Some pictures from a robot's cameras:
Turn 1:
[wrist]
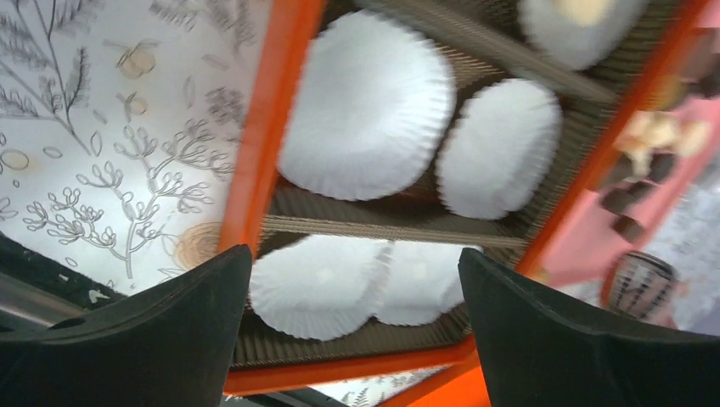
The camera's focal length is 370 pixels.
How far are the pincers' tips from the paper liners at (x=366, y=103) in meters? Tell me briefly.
Estimated at 0.085 m.

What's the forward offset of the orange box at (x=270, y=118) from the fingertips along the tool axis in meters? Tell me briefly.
The orange box at (x=270, y=118) is 0.032 m ahead.

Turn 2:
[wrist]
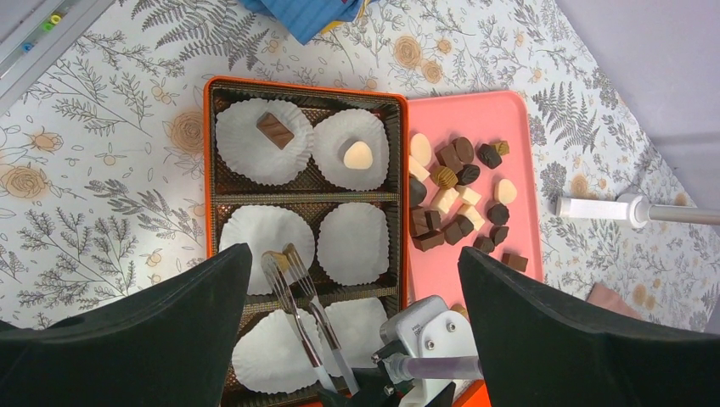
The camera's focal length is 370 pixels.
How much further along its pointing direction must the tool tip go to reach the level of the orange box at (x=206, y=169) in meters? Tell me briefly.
0.147 m.

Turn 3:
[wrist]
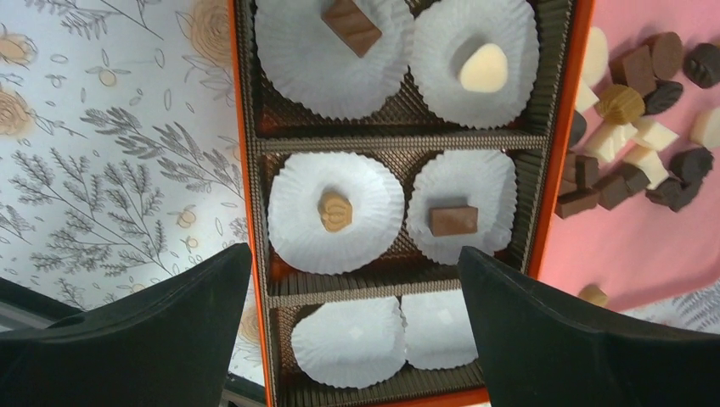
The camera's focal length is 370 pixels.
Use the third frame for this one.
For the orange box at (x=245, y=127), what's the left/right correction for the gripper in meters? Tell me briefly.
For the orange box at (x=245, y=127): 0.062 m to the left.

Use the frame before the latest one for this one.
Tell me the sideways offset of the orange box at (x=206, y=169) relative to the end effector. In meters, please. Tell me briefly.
It's 0.133 m to the left.

